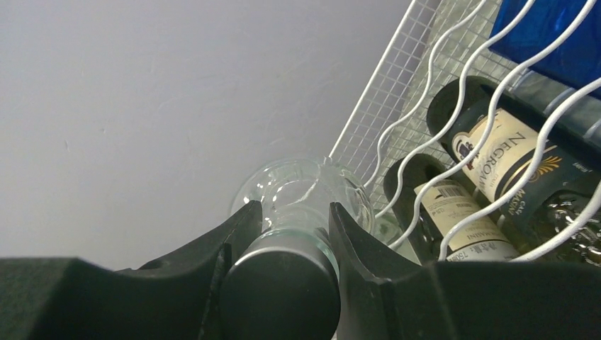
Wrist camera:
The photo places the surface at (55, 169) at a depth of 42.1 centimetres.
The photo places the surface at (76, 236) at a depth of 45.1 centimetres.
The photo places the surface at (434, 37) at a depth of 46.7 centimetres.
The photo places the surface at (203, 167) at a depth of 47.6 centimetres.
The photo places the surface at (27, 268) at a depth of 3.3 centimetres.
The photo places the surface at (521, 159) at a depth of 20.9 centimetres.
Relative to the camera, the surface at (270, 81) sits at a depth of 47.0 centimetres.
